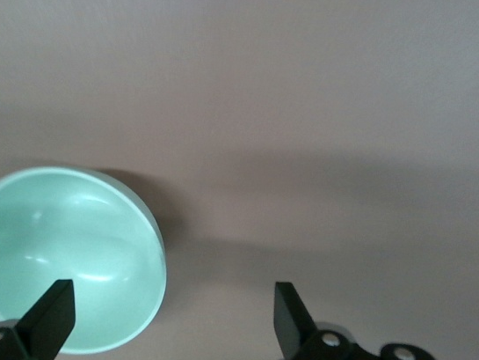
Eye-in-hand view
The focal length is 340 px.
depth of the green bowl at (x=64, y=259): 0.27 m
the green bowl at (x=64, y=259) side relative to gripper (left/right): left
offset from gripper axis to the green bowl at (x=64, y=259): left 0.10 m, down 0.03 m
